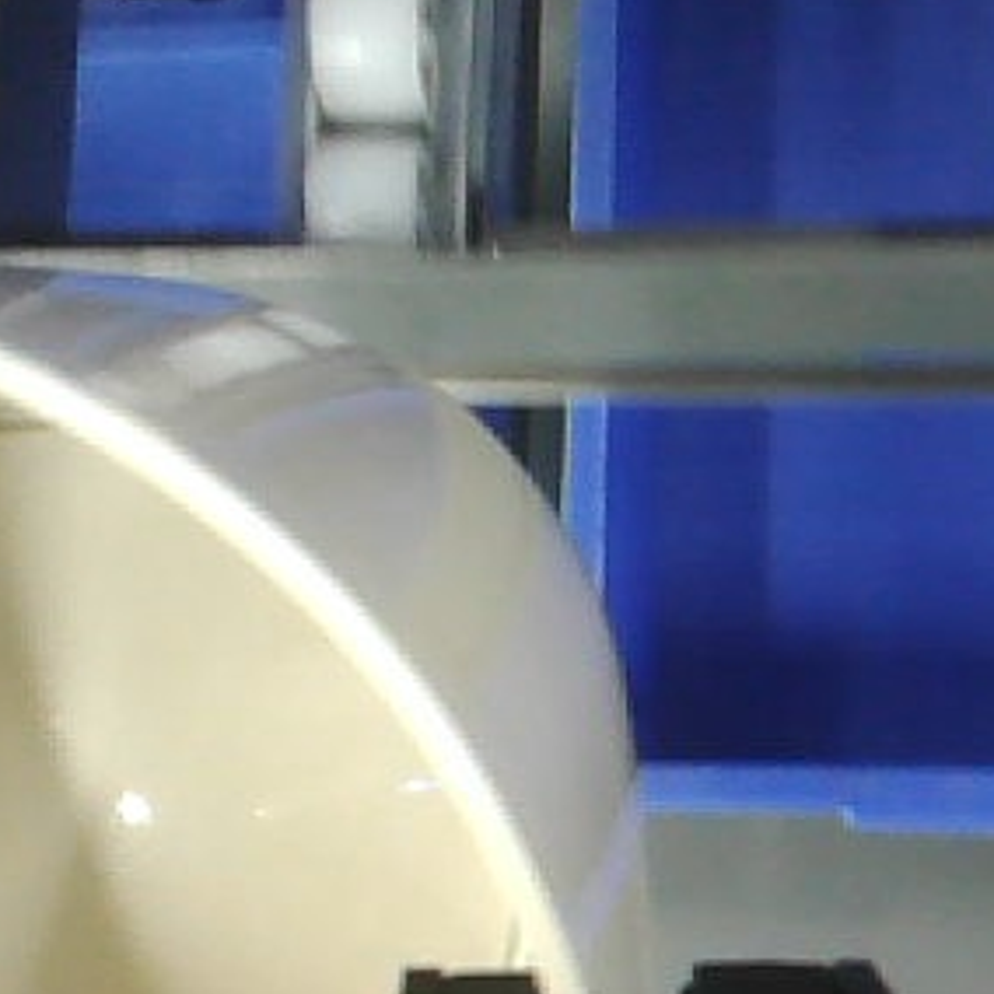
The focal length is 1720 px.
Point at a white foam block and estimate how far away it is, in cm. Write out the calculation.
Pixel: (369, 12)
Opposite edges: (309, 43), (428, 43)
Apparent size = 428 − 309 = 119 px
Actual size ≈ 2.4 cm
Distance from the camera = focal length × actual size / apparent size = 1720 × 2.4 / 119 = 34.7 cm
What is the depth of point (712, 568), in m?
0.92
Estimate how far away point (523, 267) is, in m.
0.39
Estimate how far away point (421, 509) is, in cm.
11.5
